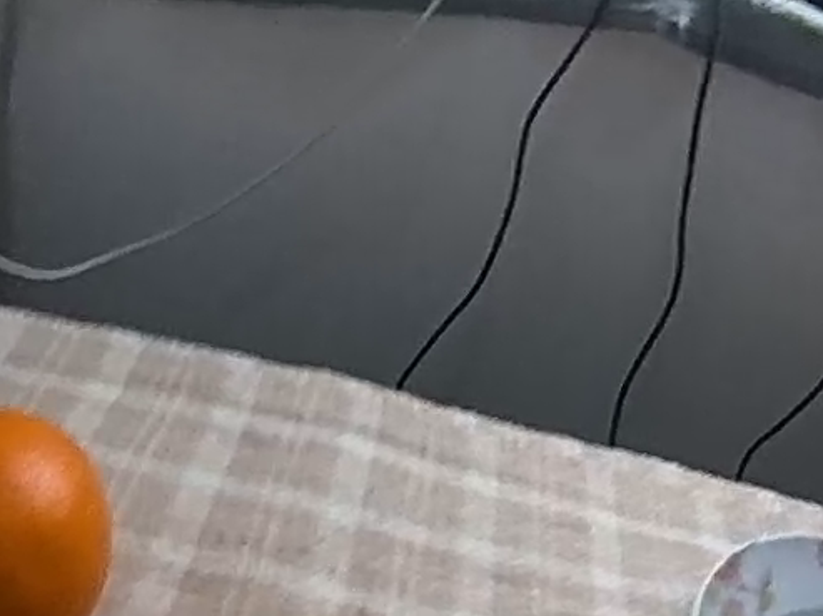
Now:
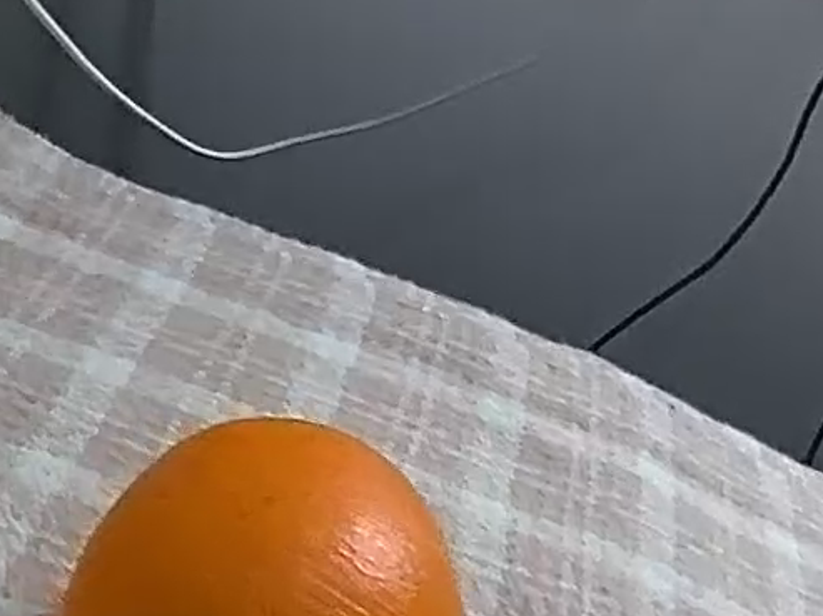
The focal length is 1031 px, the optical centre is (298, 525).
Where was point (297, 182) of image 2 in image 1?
[140, 292]
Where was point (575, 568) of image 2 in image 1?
[273, 508]
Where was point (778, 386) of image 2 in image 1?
[569, 385]
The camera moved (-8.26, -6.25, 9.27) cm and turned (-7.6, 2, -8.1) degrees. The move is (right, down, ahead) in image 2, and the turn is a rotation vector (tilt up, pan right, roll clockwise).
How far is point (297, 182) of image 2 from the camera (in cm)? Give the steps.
Match in image 1: (140, 292)
Lens distortion: too large to triangulate
Depth by eye ≈ 44.5 cm
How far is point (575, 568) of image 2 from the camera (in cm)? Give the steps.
Match in image 1: (273, 508)
Lens distortion: small
With the camera's turn undone = (273, 508) rotated by (7.6, -2, 8.1) degrees = (249, 364)
Parallax in x = 249 − 575 = -326 px
Pixels from centre = 249 − 298 = -49 px
Depth = (focal length × move right − pixels from centre × move ahead) ÷ parallax = (1031 × (-8.26) − (-49) × 9.27) ÷ (-326) = (-8516.06 − (-454.23)) ÷ (-326) = -8061.83 ÷ (-326) = 24.7 cm
